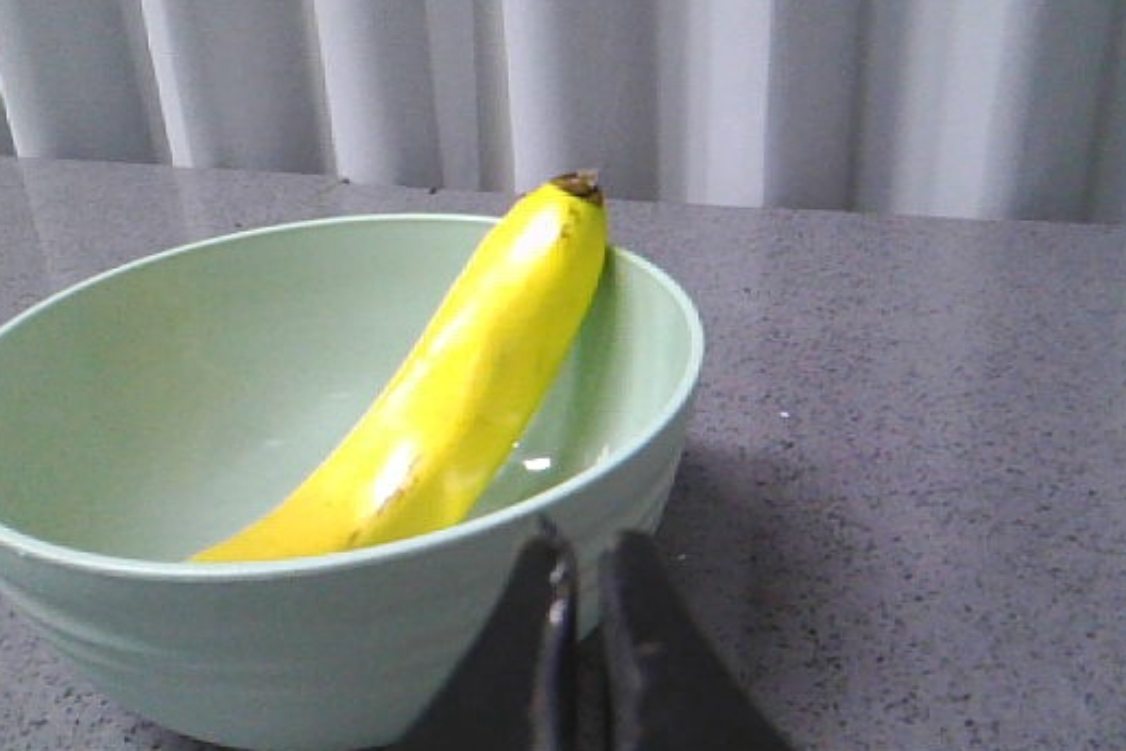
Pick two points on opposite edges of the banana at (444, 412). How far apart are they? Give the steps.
True size ≈ 4.3 cm
Opposite edges: (397, 370), (502, 466)
Size in the image = √((502 - 397)² + (466 - 370)²) = 142 px
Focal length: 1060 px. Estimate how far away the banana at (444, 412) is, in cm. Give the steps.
Depth = focal length × true size / size in the image = 1060 × 4.3 / 142 = 32.1 cm
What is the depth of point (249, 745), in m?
0.24
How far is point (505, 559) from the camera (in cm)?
22.0
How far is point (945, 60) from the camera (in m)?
0.61
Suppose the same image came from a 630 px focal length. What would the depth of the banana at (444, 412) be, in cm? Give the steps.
Depth = focal length × true size / size in the image = 630 × 4.3 / 142 = 19.1 cm
